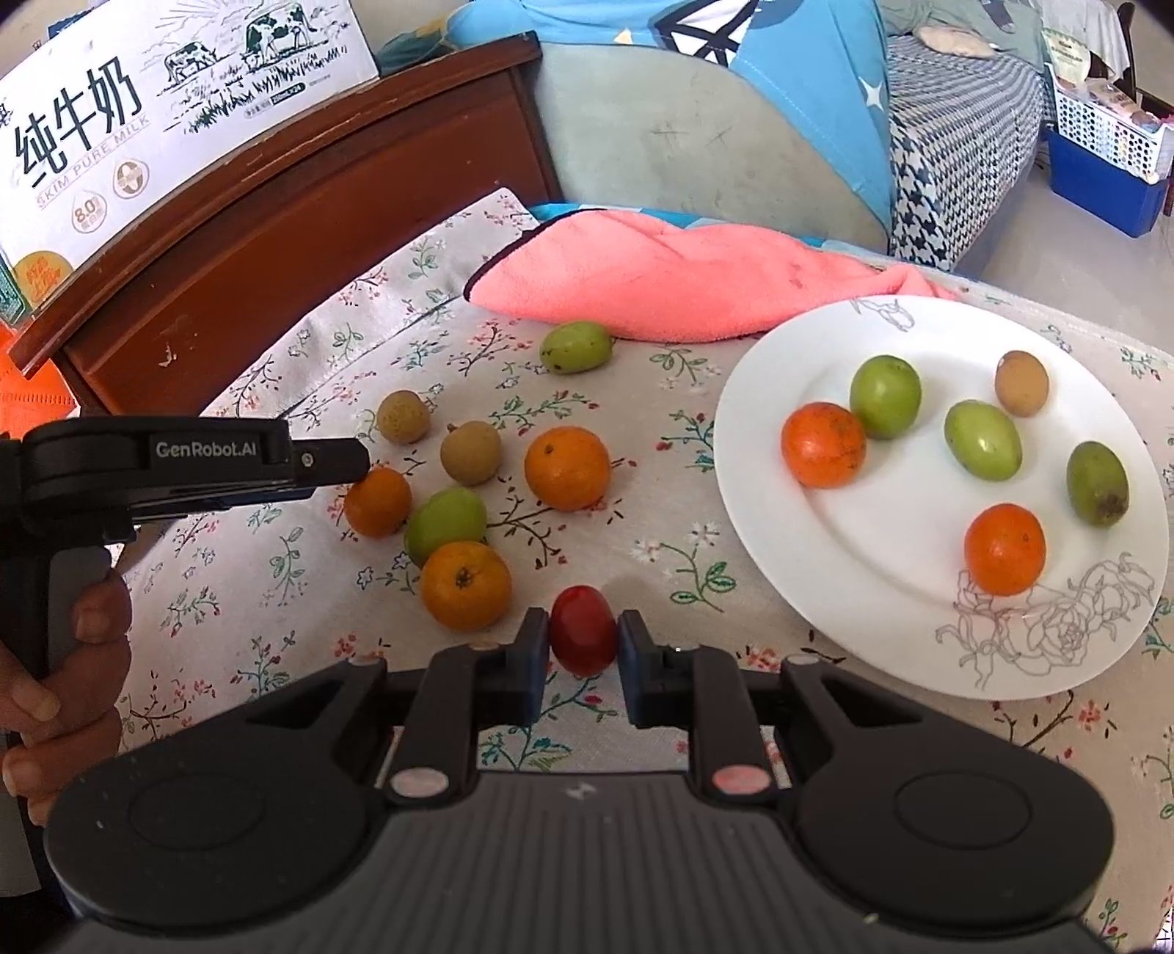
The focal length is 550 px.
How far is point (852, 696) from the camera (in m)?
0.075
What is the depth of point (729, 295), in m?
0.264
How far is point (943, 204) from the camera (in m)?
0.341
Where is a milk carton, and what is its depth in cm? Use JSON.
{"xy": [184, 111], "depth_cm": 25.3}
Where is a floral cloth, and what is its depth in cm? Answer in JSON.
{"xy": [294, 588], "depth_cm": 23.1}
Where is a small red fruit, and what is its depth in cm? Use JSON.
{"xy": [584, 641], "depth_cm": 13.3}
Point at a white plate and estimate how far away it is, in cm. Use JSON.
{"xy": [830, 588], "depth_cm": 15.6}
